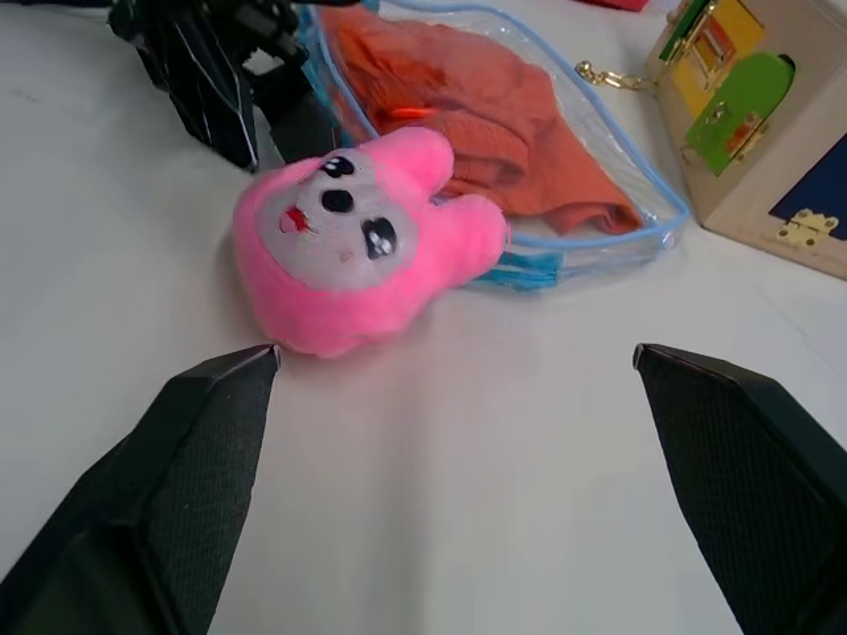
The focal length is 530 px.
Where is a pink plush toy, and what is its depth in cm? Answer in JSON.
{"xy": [346, 248], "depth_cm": 17.2}
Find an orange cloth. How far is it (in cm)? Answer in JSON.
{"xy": [442, 78], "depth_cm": 31.5}
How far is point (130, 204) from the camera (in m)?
0.240
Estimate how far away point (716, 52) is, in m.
0.414
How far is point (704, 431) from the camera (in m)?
0.080
